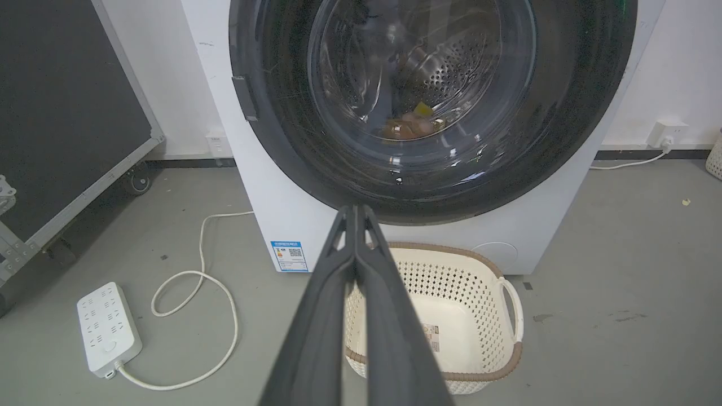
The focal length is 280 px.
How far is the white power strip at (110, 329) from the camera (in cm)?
60.8
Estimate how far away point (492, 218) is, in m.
0.54
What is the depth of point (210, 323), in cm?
63.1
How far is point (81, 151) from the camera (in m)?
0.78
